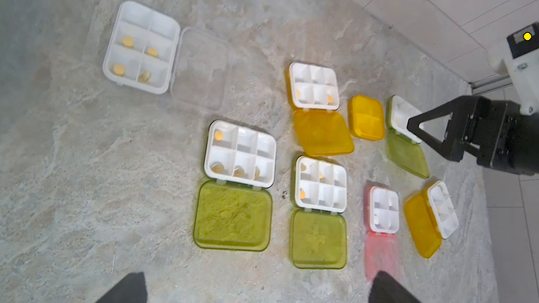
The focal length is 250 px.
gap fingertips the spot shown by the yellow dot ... 37.5 cm
